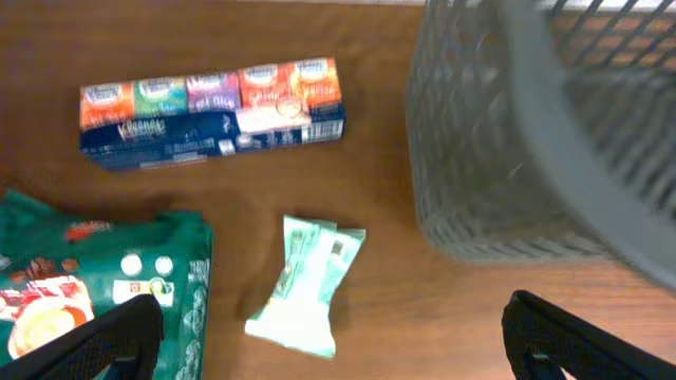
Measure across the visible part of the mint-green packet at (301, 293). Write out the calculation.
True size: about 12.1 cm
Endpoints: (288, 347), (321, 221)
Size in the image = sqrt((321 - 288)^2 + (347 - 221)^2) = 130 px
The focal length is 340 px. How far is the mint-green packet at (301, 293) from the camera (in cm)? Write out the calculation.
Distance = focal length * true size / size in the image = 340 * 12.1 / 130 = 31.6 cm
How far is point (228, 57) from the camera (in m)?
0.433
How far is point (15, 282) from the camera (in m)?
0.263
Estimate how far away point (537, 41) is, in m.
0.117
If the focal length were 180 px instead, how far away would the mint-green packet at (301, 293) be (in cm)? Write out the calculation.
Distance = focal length * true size / size in the image = 180 * 12.1 / 130 = 16.8 cm
